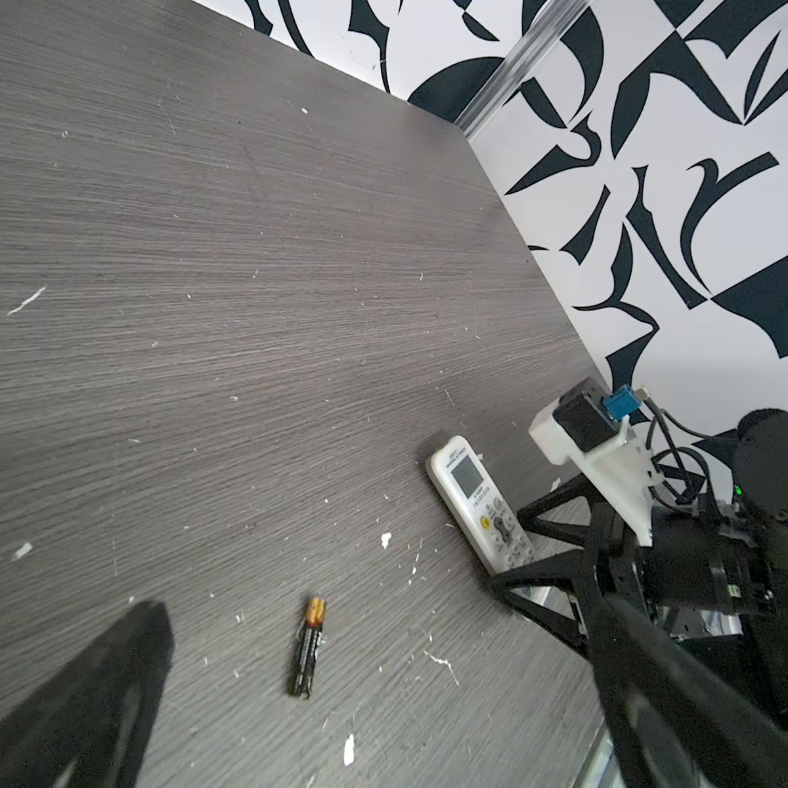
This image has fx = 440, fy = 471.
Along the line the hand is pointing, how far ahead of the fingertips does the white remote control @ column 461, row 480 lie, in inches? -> 8.1 in more.
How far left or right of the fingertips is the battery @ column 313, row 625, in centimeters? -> My estimate is 3.0 cm left.
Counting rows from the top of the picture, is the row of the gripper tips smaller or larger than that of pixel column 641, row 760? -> The row number is smaller for the gripper tips.
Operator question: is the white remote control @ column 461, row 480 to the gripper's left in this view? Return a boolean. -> false
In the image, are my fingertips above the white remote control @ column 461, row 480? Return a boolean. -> False.
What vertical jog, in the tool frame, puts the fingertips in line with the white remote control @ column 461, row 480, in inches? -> Shift 5.0 in down.
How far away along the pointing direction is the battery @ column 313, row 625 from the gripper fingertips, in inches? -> 3.7 in.
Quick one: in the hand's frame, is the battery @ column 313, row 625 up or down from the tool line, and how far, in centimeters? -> Move 12.8 cm down.
